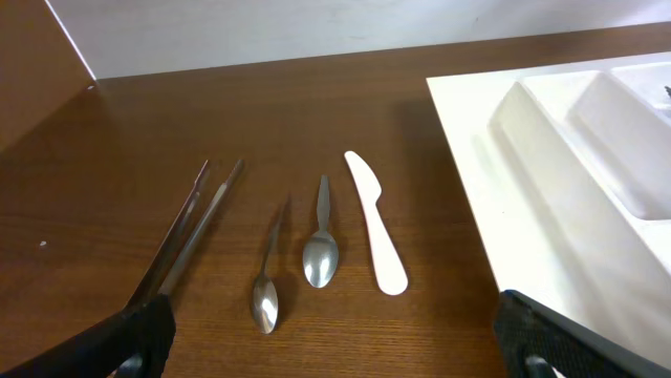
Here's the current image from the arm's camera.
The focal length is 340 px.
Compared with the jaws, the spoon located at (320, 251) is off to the left.
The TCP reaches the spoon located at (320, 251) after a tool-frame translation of 0.013 m to the left, 0.090 m down and 0.151 m forward.
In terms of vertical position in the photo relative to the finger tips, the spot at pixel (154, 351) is further down.
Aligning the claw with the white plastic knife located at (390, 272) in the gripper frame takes 0.042 m to the right and 0.100 m down.
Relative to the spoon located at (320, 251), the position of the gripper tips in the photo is lower.
